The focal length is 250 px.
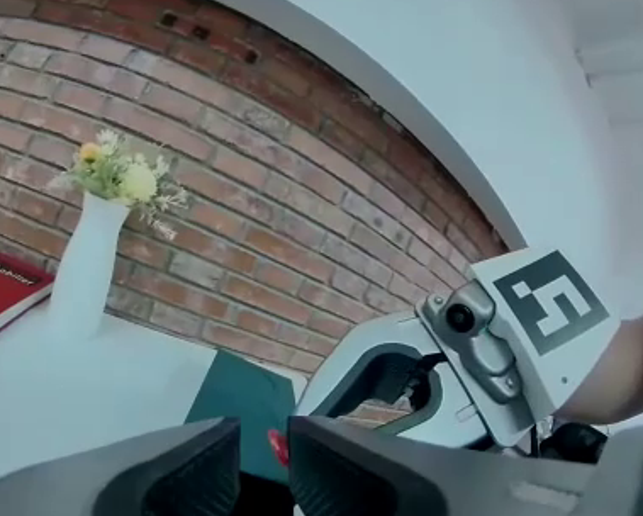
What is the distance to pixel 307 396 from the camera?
13.7 cm

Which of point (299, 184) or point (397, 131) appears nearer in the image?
point (299, 184)

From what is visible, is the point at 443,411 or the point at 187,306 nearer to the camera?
the point at 443,411

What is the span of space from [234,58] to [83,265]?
0.503 m

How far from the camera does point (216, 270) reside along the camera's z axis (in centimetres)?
51.0

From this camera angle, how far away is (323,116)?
22.33 inches

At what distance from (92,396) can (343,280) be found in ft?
1.893

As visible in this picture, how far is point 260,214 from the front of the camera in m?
0.537

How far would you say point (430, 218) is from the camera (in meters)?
0.763

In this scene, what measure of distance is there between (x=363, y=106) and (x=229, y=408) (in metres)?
0.690

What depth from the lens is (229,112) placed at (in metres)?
0.475

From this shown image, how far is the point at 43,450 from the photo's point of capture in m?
0.110

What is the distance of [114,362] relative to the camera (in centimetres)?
29.6

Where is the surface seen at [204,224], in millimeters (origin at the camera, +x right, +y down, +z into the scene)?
(-234, -73, 485)

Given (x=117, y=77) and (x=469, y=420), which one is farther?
(x=117, y=77)

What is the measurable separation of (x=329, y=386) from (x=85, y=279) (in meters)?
0.398

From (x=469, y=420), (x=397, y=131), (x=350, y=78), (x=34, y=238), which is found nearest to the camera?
(x=469, y=420)

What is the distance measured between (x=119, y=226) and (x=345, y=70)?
1.770ft

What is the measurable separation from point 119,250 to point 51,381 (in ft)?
0.959

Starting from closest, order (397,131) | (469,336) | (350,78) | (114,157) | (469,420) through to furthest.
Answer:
1. (469,420)
2. (469,336)
3. (114,157)
4. (350,78)
5. (397,131)

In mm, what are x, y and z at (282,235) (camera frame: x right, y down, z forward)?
(-85, -52, 567)

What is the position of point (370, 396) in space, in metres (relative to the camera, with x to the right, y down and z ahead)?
(0.041, 0.103, 0.181)

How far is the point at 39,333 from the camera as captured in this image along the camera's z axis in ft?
0.762
